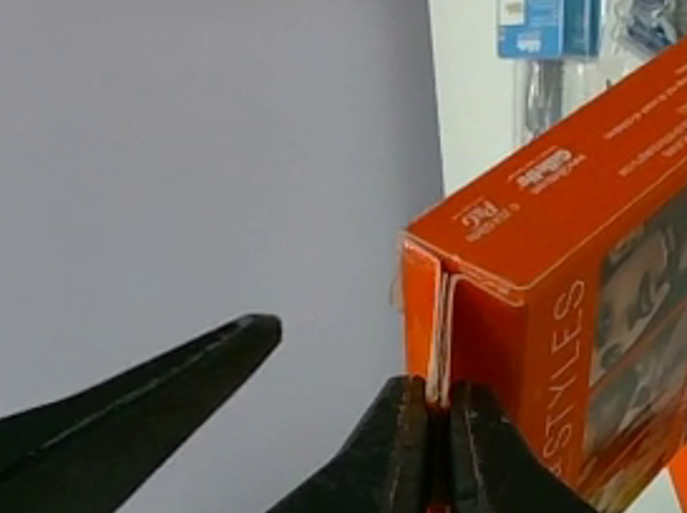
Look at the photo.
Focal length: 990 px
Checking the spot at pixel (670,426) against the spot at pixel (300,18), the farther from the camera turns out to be the spot at pixel (300,18).
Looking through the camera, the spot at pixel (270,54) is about 76.1 cm away.
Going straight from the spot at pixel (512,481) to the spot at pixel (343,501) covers 1.7 cm.
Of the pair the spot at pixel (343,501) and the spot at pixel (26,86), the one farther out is the spot at pixel (26,86).
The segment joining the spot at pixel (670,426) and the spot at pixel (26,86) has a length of 60.9 cm.
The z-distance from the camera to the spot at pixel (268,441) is 75.8 cm.
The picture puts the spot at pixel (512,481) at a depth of 9.8 cm.
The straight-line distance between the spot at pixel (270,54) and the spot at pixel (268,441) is 29.3 cm.
